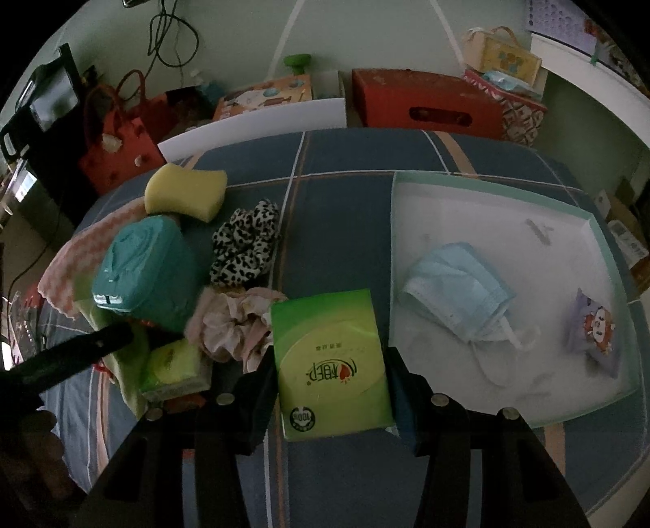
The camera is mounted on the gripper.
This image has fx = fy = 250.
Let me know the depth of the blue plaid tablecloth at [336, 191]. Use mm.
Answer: 262
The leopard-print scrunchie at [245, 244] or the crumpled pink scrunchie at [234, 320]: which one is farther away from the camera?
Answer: leopard-print scrunchie
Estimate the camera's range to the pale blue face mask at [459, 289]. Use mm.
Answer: 158
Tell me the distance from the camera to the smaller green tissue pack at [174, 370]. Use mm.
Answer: 150
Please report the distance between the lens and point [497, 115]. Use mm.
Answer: 362
